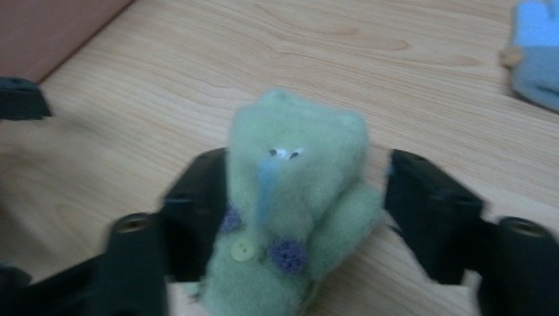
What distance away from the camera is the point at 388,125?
18.8cm

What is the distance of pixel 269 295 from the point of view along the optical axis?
0.117 meters

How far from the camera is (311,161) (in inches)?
4.96

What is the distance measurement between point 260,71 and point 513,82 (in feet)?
0.564

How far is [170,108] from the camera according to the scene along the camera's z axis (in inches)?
8.44

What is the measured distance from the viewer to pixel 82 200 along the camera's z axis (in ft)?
0.605

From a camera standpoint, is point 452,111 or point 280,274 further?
point 452,111

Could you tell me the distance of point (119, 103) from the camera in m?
0.222

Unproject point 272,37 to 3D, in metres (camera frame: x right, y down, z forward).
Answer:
(-0.006, -0.101, 0.240)

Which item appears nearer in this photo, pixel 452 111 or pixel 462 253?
pixel 462 253

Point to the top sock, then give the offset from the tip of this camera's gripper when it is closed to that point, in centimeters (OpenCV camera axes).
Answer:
[290,203], offset (-0.4, 1.3, 0.9)

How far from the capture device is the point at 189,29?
256 millimetres

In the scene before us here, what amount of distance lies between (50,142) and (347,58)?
0.758 ft

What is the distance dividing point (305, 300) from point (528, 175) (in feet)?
0.478

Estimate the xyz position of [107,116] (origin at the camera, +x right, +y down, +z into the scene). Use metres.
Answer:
(-0.131, -0.031, 0.217)

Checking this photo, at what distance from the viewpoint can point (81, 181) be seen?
192 millimetres

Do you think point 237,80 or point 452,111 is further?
point 237,80

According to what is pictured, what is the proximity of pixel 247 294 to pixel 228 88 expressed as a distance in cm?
15.0
